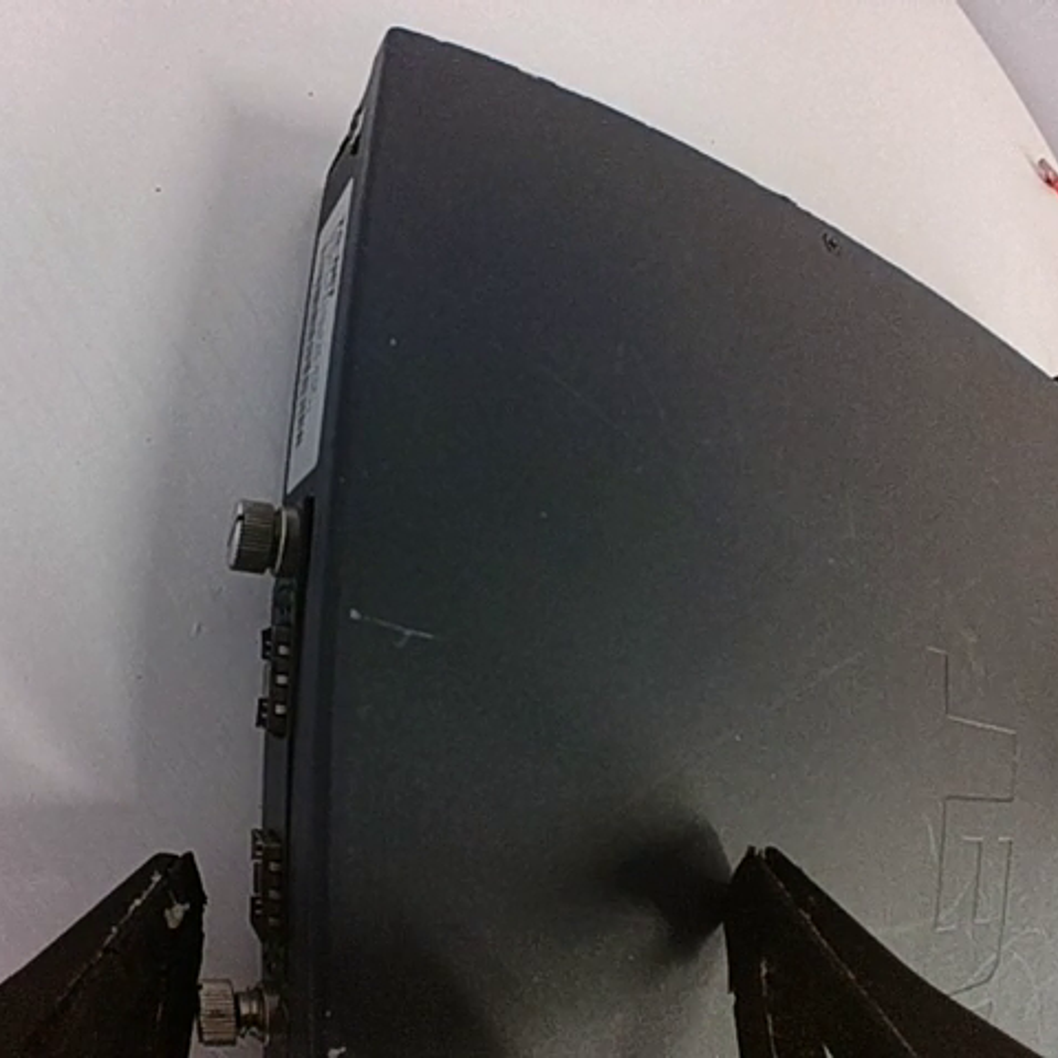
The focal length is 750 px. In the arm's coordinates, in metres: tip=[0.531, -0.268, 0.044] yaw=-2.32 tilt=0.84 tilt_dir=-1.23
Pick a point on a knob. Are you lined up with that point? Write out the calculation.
Knob: at (263, 541)
Where the gripper would land, going straight down: (464, 904)
Offset right in the image ≈ -0.029 m
Offset up in the image ≈ 0.048 m
Image right, in the arm's axes = (cos(yaw), sin(yaw)) = (cos(-2.32), sin(-2.32)) = (-0.681, -0.732)
Image up, in the arm's axes = (-sin(yaw), cos(yaw)) = (0.732, -0.681)
Move = offset right × image right + offset up × image up = -0.029 × (-0.681, -0.732) + 0.048 × (0.732, -0.681) = (0.055, -0.011) m
New position = tip + move = (0.531, -0.268) + (0.055, -0.011) = (0.586, -0.279) m
Distance to move = √(0.055² + (-0.011)²) = 0.056 m
Lined up (within 0.02 m)? 0.056 ≥ 0.02, so no
